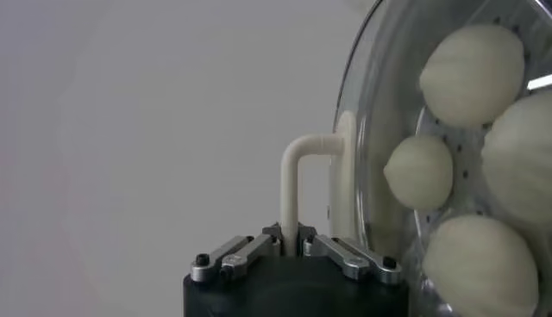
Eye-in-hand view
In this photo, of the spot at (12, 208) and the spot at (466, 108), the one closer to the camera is the spot at (466, 108).
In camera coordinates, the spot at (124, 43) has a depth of 525 millimetres.
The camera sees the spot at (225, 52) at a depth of 540 millimetres.
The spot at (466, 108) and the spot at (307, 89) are 363 millimetres apart.
